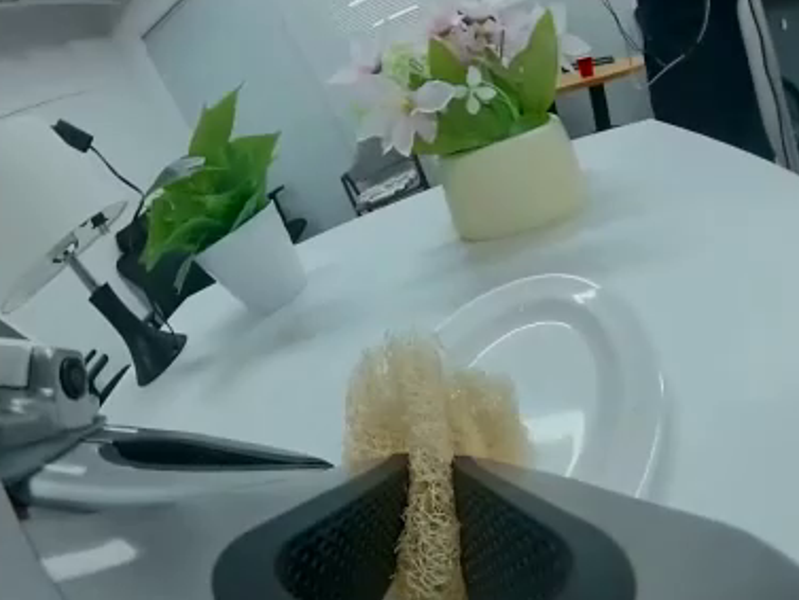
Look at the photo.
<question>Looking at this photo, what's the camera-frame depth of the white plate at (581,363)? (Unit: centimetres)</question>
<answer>Approx. 13.9 cm</answer>
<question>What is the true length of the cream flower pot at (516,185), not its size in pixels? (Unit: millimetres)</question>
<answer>Approx. 111 mm</answer>
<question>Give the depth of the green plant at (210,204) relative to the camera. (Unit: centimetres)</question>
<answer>Approx. 24.6 cm</answer>
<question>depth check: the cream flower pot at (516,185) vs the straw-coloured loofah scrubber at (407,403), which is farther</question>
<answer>The cream flower pot</answer>
